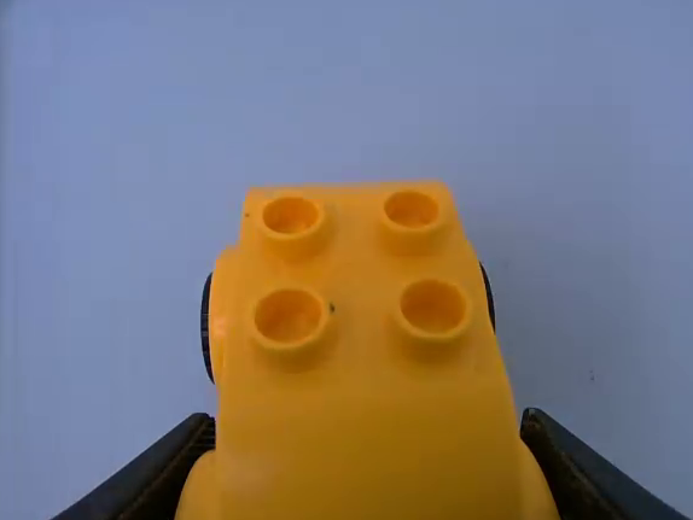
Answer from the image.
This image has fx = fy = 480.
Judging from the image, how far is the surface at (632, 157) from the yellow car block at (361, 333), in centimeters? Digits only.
12.3
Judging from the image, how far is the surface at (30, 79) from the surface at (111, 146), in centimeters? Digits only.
4.0
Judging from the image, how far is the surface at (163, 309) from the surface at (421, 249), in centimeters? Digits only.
9.4
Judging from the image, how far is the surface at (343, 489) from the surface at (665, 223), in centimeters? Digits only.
13.0
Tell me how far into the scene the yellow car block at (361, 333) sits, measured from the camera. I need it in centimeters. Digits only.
6.3
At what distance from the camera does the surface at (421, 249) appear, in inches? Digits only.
2.8
